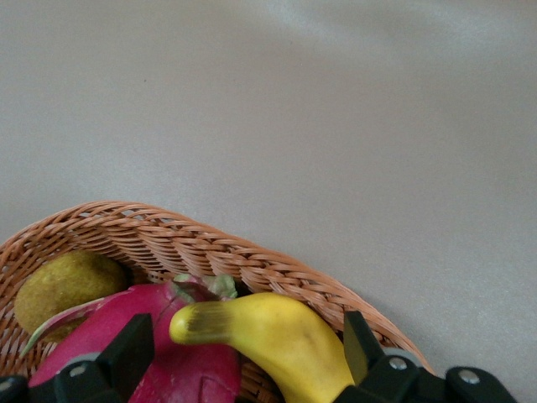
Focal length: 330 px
> Move the jaws to point at the oval wicker basket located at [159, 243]: how far each way? (in cm)
6.1 cm to the left, 2.8 cm up.
> does the gripper need to shift left to line up with the banana
No.
> How far must the jaws travel forward to reach the level of the oval wicker basket? (in cm)
Approx. 5.3 cm.
